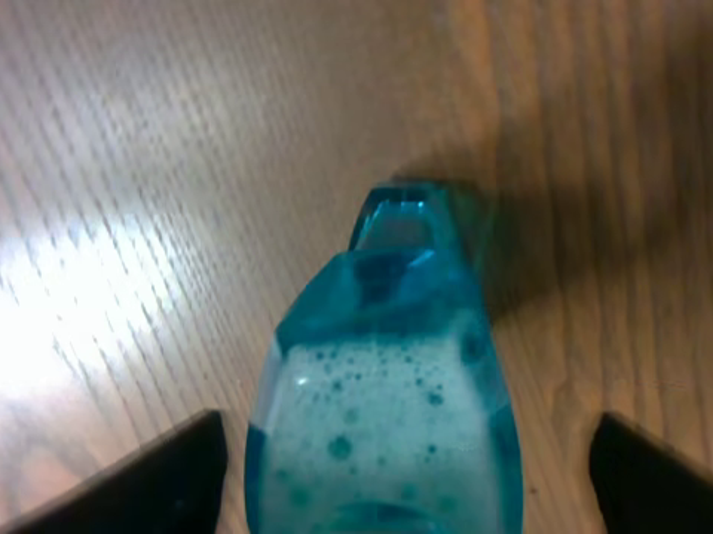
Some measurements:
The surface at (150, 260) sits 0.194 m from the camera.
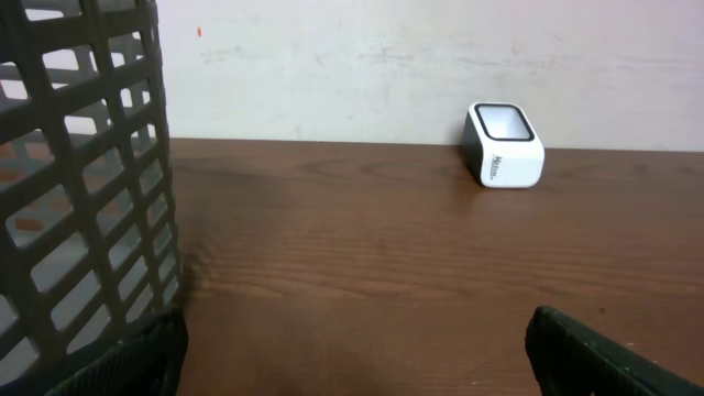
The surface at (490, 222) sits 0.433 m from the camera.
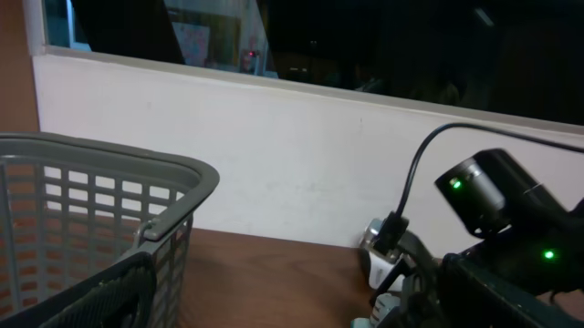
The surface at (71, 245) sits 0.382 m from the camera.
